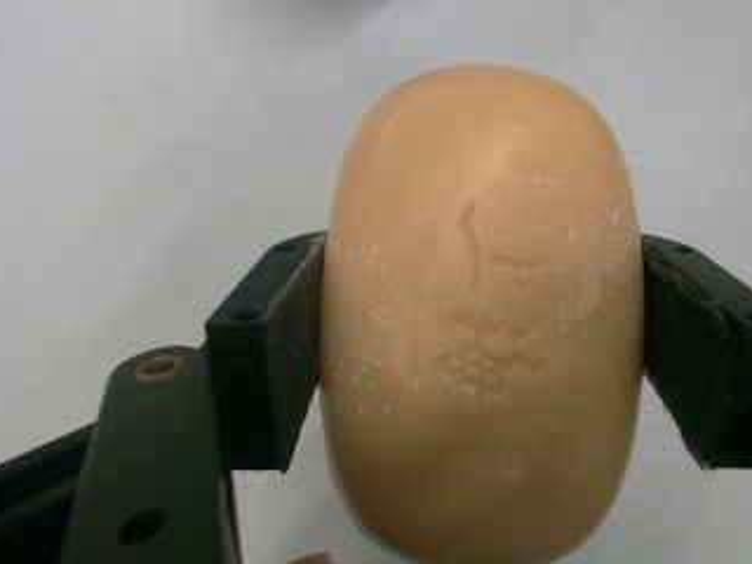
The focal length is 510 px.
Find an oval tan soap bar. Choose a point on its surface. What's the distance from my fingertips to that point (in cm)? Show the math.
Where the fingertips would meet: at (469, 260), depth ≈ 10.8 cm
Oval tan soap bar: at (482, 287), depth ≈ 8.1 cm
Ahead = object depth - fingertip depth = 8.1 - 10.8 = -2.7 cm
Right of the fingertips ≈ 0.1 cm
Down from the fingertips ≈ 0.6 cm
Total distance = √(ahead² + right² + down²) = √((-2.7)² + 0.1² + 0.6²) = 2.8 cm
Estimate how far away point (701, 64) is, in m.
0.201
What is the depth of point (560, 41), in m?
0.200
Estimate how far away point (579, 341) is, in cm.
8.3
